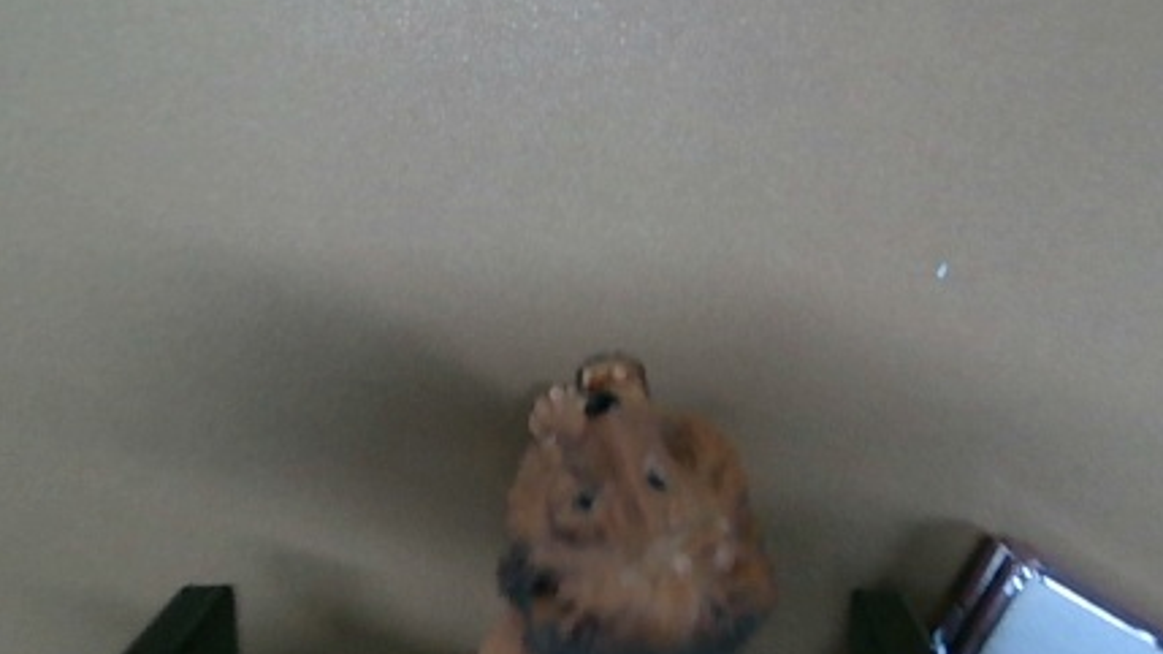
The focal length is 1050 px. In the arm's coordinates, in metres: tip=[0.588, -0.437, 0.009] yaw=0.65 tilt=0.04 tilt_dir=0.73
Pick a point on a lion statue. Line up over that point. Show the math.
Lion statue: pixel (622, 598)
Spot straight below the gripper: (547, 615)
Error right in the picture: about 0.010 m
Error up in the picture: about 0.023 m
Picture right, in the arm's axes = (cos(yaw), sin(yaw)) = (cos(0.65), sin(0.65)) = (0.796, 0.605)
Picture up, in the arm's axes = (-sin(yaw), cos(yaw)) = (-0.605, 0.796)
Move = error right * picture right + error up * picture up = 0.010 * (0.796, 0.605) + 0.023 * (-0.605, 0.796) = (-0.006, 0.024) m
Target = tip + move = (0.588, -0.437) + (-0.006, 0.024) = (0.582, -0.413) m
Length of the move = sqrt((-0.006)^2 + 0.024^2) = 0.025 m
Lined up before the move (within 0.02 m)? 0.025 >= 0.02, so no
